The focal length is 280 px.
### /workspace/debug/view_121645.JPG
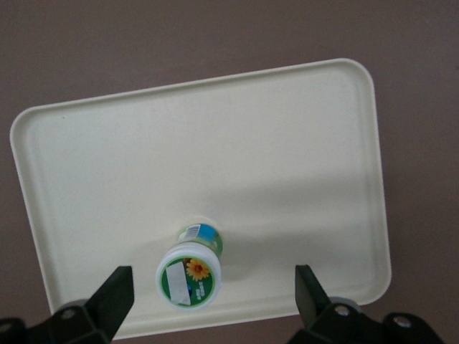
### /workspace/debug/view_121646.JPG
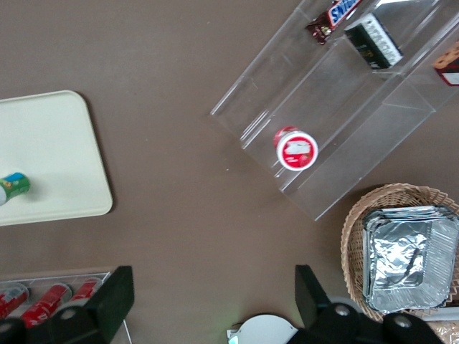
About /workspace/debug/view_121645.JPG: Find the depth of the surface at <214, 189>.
303 millimetres.
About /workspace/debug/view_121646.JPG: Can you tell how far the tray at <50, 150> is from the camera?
575 millimetres.
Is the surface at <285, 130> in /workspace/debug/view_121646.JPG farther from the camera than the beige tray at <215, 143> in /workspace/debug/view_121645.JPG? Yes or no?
Yes.
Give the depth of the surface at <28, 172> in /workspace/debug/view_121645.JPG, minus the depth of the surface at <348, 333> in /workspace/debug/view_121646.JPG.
217 millimetres.
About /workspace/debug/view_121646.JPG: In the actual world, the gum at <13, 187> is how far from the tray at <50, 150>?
100 millimetres.
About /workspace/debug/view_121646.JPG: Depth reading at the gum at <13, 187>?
557 millimetres.
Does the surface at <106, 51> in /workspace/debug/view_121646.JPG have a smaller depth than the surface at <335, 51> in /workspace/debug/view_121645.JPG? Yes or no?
No.
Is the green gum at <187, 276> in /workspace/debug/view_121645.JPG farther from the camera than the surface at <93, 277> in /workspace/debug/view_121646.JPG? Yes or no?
No.
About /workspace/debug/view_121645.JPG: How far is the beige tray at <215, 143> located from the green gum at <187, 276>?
138 millimetres.
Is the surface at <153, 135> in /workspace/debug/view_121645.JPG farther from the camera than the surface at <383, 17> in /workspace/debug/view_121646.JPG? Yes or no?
No.
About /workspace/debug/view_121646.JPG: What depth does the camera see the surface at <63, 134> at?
564 millimetres.
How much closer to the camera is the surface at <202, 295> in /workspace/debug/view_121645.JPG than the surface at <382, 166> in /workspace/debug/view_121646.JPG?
325 millimetres.
